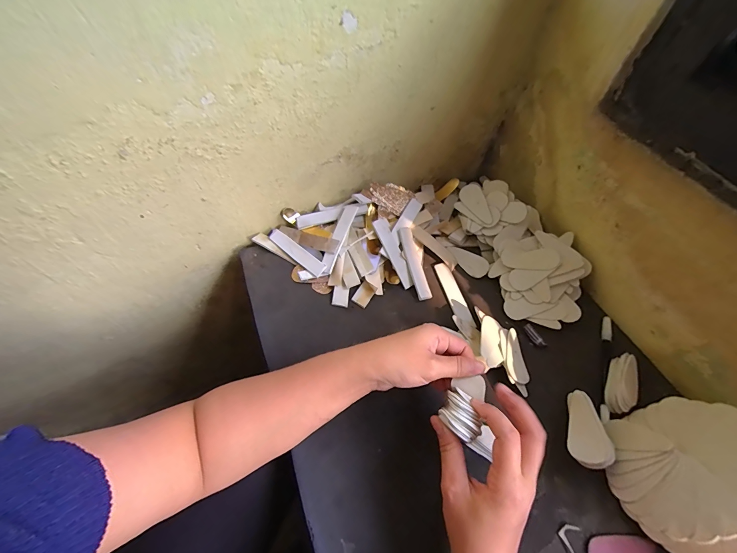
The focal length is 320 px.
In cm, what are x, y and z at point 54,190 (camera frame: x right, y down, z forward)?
(-32.4, -8.9, 32.7)

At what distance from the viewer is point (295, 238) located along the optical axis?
47.0 cm

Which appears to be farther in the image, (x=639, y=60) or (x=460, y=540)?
(x=639, y=60)

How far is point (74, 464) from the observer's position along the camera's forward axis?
20.8 cm

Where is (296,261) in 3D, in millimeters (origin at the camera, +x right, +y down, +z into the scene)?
(-103, -21, 457)

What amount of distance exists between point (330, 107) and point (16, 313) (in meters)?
0.50

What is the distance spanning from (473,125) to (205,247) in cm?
44.7

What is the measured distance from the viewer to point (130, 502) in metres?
0.24

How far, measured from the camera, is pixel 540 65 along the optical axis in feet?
1.41

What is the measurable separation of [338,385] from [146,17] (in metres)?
0.35

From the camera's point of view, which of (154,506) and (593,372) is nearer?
(154,506)

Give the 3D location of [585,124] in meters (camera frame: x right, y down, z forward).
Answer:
(0.270, -0.189, 0.393)

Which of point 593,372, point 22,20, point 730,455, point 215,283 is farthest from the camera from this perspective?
point 215,283

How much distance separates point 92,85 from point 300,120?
0.19 meters

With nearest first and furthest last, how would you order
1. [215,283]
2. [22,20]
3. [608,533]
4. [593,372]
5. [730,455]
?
[22,20] → [730,455] → [608,533] → [593,372] → [215,283]

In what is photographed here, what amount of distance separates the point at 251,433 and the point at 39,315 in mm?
387

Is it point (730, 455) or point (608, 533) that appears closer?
point (730, 455)

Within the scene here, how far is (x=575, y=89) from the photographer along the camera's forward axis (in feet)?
1.29

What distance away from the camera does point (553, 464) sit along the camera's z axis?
1.144 ft

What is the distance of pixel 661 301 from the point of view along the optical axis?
38.2cm

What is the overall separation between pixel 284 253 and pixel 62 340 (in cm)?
39.0

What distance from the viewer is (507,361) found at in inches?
14.96

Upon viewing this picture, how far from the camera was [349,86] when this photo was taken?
14.44 inches
